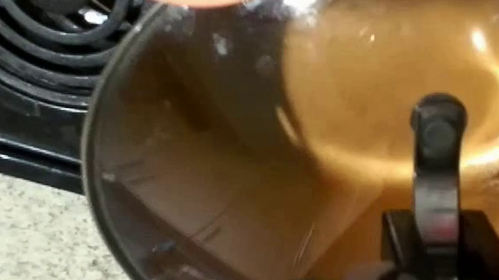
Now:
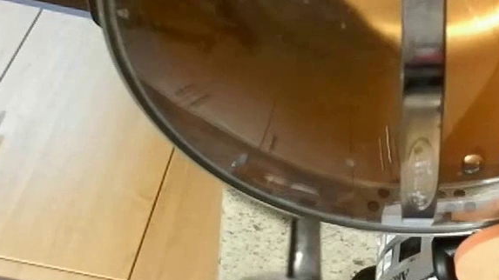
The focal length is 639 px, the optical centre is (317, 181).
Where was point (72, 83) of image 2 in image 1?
out of view
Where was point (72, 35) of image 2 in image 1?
out of view
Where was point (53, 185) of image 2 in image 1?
out of view
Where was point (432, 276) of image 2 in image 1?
out of view
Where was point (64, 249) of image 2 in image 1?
out of view
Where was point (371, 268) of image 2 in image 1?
out of view
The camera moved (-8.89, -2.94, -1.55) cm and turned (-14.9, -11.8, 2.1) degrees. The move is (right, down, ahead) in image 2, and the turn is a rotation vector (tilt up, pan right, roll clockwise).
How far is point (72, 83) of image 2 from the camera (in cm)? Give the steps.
In image 1: out of view, so can't triangulate
Estimated depth ~ 139.0 cm
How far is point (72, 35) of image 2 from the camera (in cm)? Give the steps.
In image 1: out of view, so can't triangulate
Estimated depth ~ 147.5 cm
